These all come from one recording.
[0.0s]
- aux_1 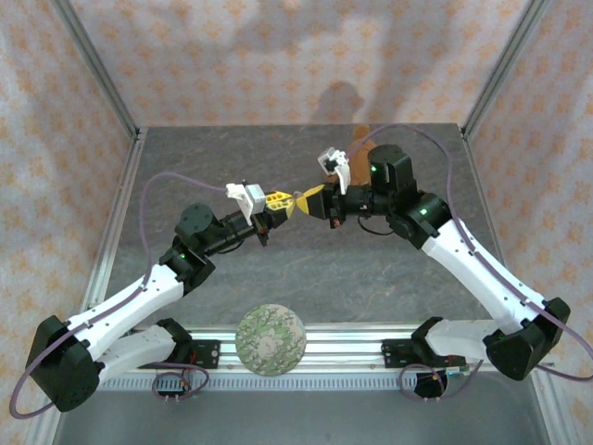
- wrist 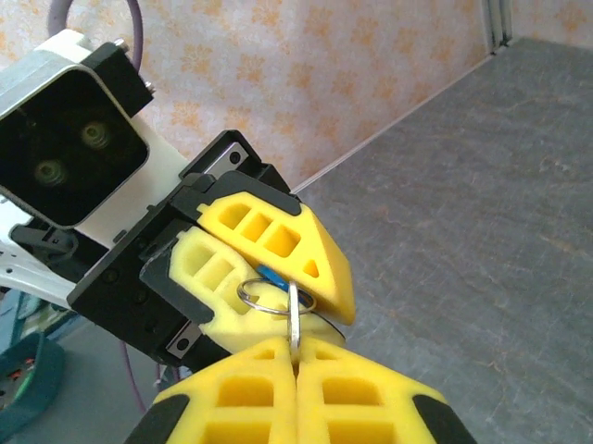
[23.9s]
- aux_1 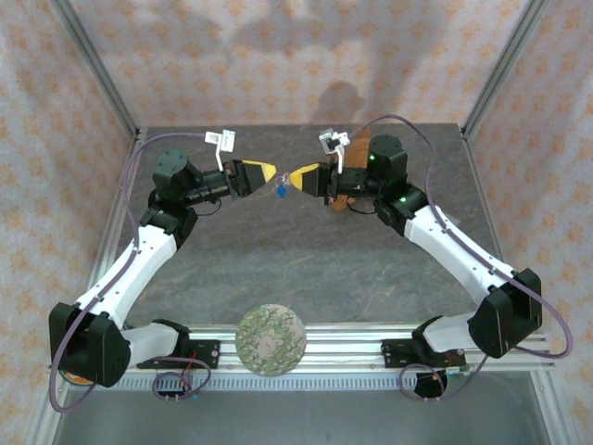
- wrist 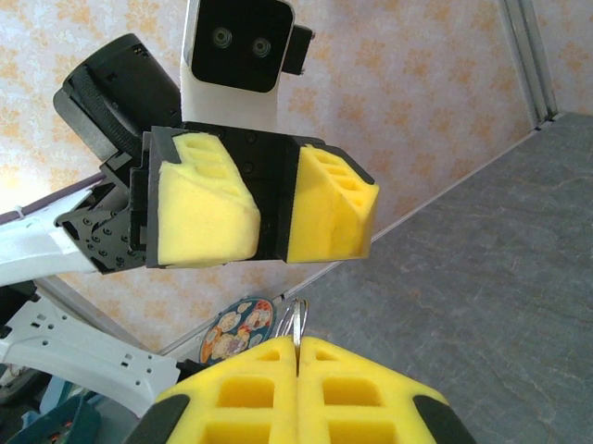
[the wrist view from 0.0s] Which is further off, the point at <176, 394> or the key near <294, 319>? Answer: The key near <294, 319>
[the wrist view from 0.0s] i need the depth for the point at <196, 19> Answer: 57.2 cm
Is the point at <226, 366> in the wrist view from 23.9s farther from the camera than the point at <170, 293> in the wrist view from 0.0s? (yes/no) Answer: No
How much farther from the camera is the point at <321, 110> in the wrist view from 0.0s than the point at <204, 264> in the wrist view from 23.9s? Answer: 60.6 cm
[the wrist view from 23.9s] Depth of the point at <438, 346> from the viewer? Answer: 46.1 cm
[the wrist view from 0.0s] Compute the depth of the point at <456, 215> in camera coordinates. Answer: 50.7 cm
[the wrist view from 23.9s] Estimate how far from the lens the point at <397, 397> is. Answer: 6.4 cm
